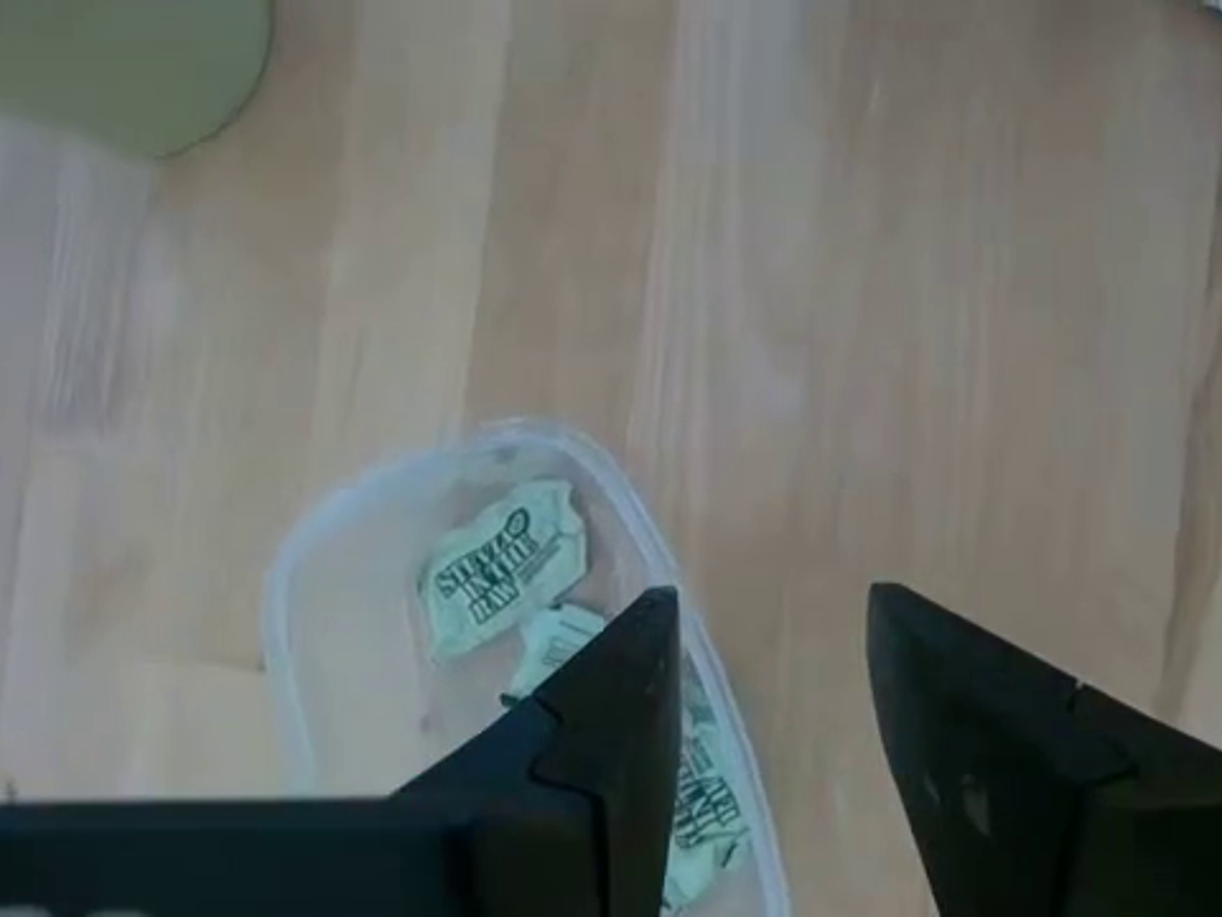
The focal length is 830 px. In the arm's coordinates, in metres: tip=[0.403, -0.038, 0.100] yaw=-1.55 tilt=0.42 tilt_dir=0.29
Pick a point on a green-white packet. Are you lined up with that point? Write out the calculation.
Green-white packet: at (507, 564)
Spot straight below the gripper: (782, 563)
Offset right in the image ≈ -0.072 m
Offset up in the image ≈ 0.000 m
Image right, in the arm's axes = (cos(yaw), sin(yaw)) = (cos(-1.55), sin(-1.55)) = (0.021, -1.000)
Image up, in the arm's axes = (-sin(yaw), cos(yaw)) = (1.000, 0.021)
Move = offset right × image right + offset up × image up = -0.072 × (0.021, -1.000) + 0.000 × (1.000, 0.021) = (-0.002, 0.072) m
Target = tip + move = (0.403, -0.038) + (-0.002, 0.072) = (0.401, 0.034) m
Distance to move = √((-0.002)² + 0.072²) = 0.072 m
Lined up (within 0.02 m)? 0.072 ≥ 0.02, so no
